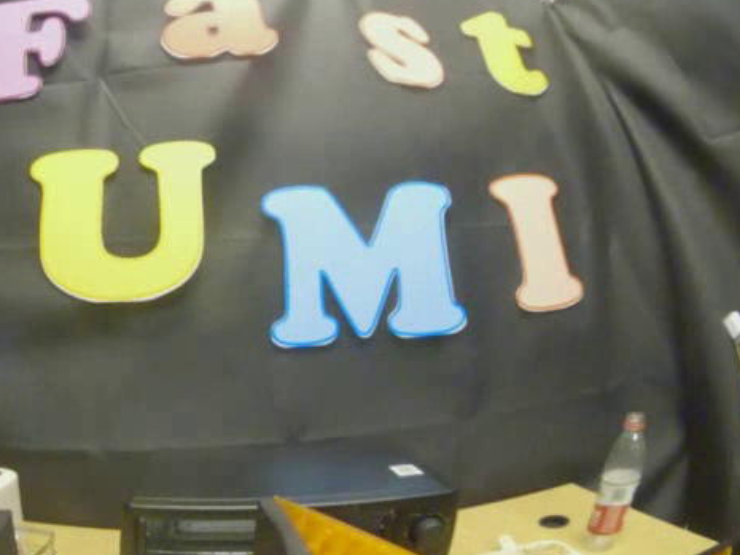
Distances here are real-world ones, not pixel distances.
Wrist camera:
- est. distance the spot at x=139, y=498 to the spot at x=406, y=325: 60.0 cm
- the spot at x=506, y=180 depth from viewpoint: 111.1 cm
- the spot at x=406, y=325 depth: 94.2 cm
